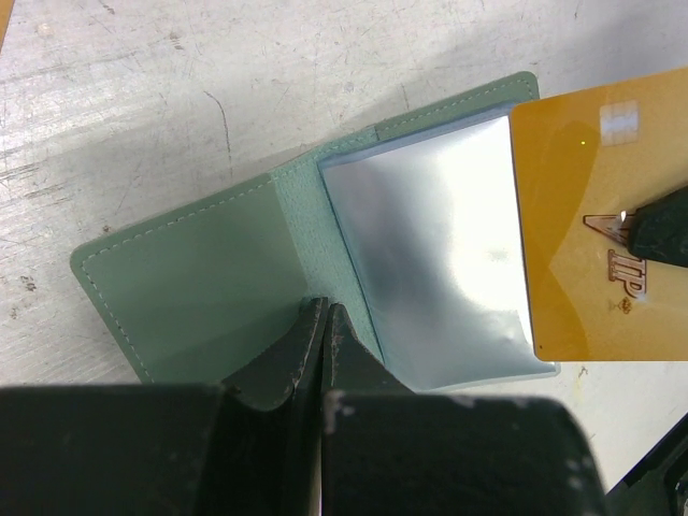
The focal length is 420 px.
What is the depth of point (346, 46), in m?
0.141
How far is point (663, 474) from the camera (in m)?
0.317
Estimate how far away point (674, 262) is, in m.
0.111
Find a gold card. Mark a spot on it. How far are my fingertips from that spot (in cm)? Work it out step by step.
Where the fingertips would meet: at (327, 311), depth: about 14.9 cm
Gold card: at (600, 151), depth: about 11.2 cm
Forward = object depth - fingertip depth = 11.2 - 14.9 = -3.7 cm
Right of the fingertips: about 7.4 cm
Down from the fingertips: about -4.7 cm
Total distance = sqrt(forward^2 + right^2 + down^2) = sqrt((-3.7)^2 + 7.4^2 + (-4.7)^2) = 9.5 cm
